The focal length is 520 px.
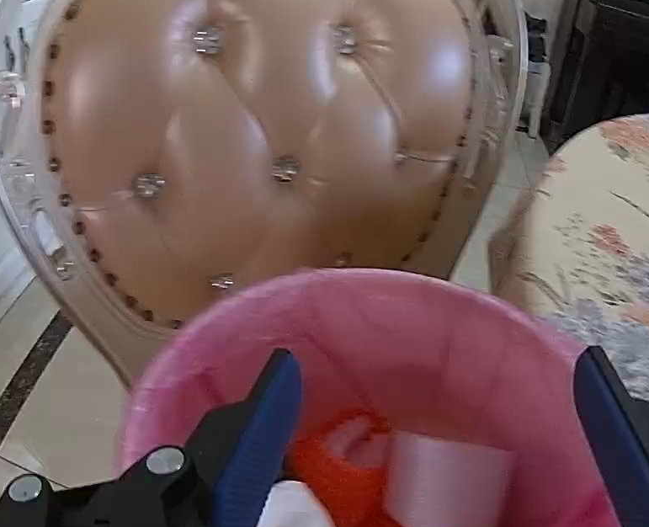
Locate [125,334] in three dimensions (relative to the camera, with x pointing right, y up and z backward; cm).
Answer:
(-19.9, -7.1, -48.5)

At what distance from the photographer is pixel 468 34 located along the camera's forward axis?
0.48m

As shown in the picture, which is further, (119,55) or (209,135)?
(209,135)

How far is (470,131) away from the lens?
1.740 feet

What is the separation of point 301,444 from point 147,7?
346 mm

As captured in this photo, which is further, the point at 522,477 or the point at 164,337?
the point at 164,337

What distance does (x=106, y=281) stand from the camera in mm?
455

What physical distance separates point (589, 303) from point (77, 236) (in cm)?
42.7

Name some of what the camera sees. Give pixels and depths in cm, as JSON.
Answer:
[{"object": "pink bin", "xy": [358, 324], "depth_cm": 32.2}]

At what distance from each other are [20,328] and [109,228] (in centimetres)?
111.9

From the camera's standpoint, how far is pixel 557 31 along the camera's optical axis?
2.27 m

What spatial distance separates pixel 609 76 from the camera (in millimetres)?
1993

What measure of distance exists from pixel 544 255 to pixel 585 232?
66mm

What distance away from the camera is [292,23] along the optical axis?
40.4 centimetres

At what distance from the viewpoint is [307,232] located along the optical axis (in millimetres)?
489

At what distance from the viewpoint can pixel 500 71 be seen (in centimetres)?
50.3

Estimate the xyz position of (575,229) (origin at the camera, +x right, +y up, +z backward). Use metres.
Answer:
(0.227, 0.030, -0.433)

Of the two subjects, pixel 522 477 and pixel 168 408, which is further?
pixel 522 477
